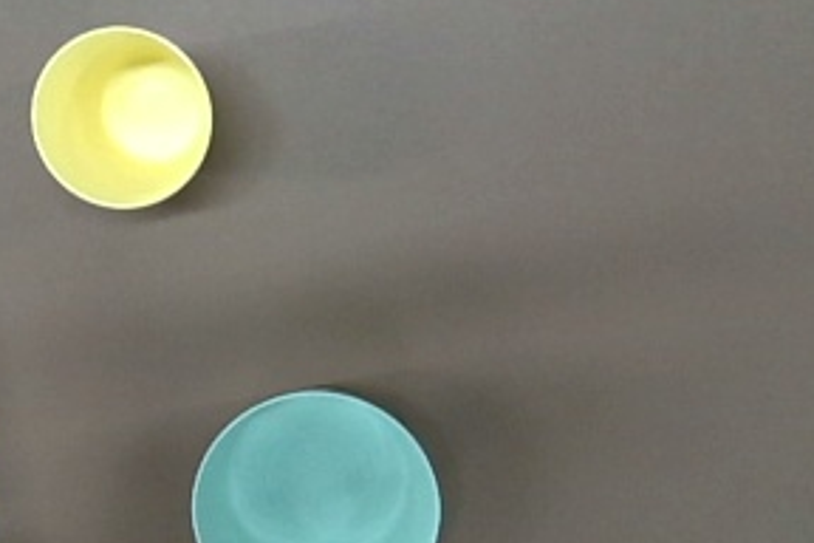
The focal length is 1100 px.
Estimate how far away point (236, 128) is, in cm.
52.8
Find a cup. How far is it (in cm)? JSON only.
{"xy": [122, 117], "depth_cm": 52.5}
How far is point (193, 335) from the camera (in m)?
0.55
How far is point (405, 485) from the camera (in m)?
0.54
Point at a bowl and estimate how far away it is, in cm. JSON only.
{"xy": [315, 507], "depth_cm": 55.4}
